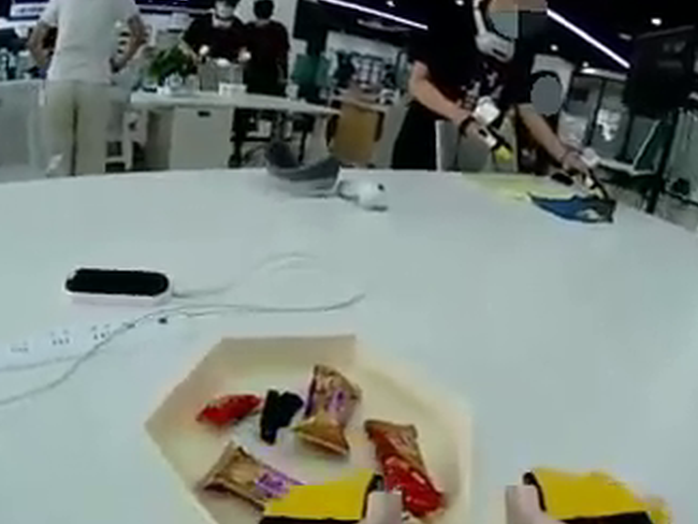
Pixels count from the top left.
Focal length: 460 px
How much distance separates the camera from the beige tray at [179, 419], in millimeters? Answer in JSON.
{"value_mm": 270}
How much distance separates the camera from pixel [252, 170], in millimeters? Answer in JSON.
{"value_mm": 1007}
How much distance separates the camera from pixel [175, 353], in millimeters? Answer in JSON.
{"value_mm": 364}
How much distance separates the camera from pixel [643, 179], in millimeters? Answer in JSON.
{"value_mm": 1584}
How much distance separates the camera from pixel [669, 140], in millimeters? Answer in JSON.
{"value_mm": 1481}
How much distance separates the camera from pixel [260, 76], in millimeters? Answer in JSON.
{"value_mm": 3839}
